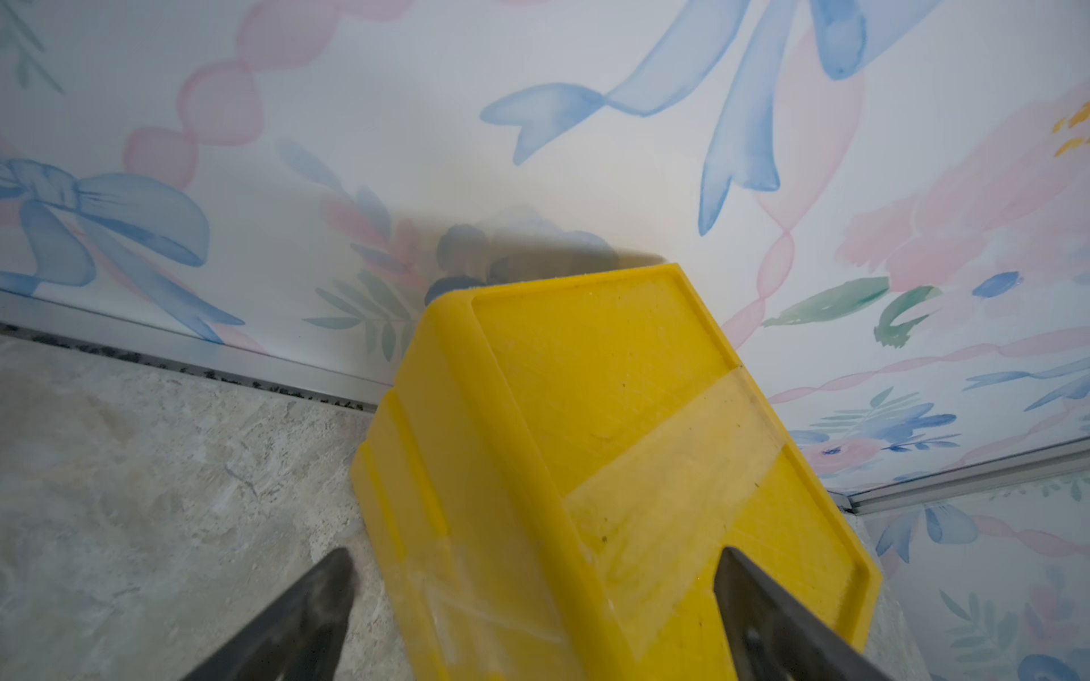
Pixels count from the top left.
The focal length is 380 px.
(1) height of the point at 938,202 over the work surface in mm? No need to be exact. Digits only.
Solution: 341
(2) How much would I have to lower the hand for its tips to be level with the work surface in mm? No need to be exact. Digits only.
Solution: 241
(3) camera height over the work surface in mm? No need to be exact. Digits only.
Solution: 333
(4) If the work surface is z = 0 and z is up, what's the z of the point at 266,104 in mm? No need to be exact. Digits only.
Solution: 197
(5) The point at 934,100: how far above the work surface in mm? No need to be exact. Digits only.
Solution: 364
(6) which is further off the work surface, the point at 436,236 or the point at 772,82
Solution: point at 772,82
